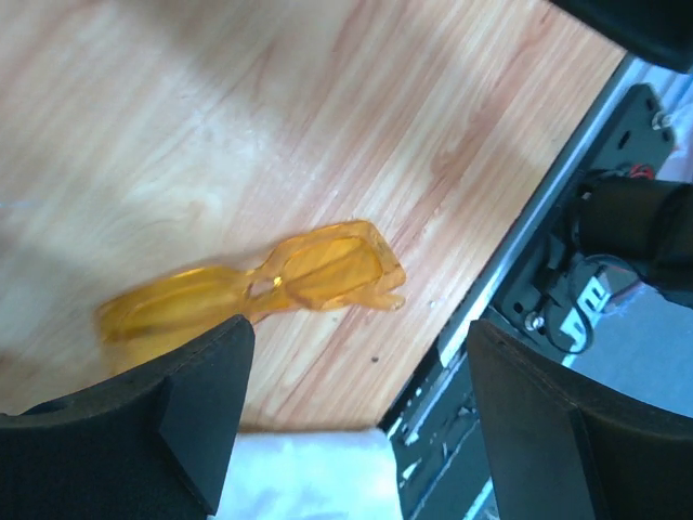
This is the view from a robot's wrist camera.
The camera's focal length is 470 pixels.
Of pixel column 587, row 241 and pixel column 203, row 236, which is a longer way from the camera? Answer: Between pixel column 203, row 236 and pixel column 587, row 241, the one that lies farther from the camera is pixel column 587, row 241.
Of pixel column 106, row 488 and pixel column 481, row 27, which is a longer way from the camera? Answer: Between pixel column 481, row 27 and pixel column 106, row 488, the one that lies farther from the camera is pixel column 481, row 27.
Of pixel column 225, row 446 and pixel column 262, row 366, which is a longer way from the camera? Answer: Between pixel column 262, row 366 and pixel column 225, row 446, the one that lies farther from the camera is pixel column 262, row 366.
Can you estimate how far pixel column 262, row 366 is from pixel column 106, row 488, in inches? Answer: Taking depth into account, pixel column 106, row 488 and pixel column 262, row 366 are 7.5 in apart.
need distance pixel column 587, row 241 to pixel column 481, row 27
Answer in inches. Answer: Straight-line distance, pixel column 587, row 241 to pixel column 481, row 27: 6.2 in.
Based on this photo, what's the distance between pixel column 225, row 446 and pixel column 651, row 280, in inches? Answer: distance from pixel column 225, row 446 to pixel column 651, row 280 is roughly 10.2 in
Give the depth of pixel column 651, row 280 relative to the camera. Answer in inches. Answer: Looking through the camera, pixel column 651, row 280 is about 10.6 in away.
